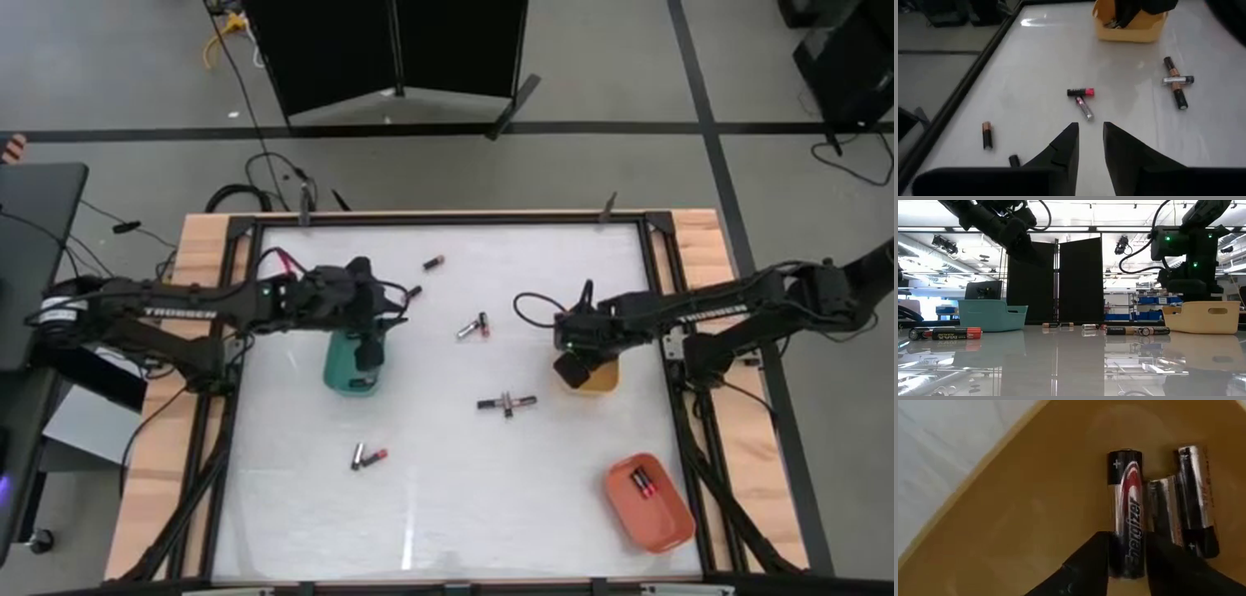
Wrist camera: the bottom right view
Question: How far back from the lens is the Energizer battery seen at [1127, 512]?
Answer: approximately 3.8 in

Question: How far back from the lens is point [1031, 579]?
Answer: approximately 5.0 in

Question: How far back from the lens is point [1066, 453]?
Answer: approximately 4.6 in

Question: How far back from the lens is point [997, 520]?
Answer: approximately 4.9 in

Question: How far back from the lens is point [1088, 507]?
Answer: approximately 4.7 in

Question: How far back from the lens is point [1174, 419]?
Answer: approximately 4.4 in

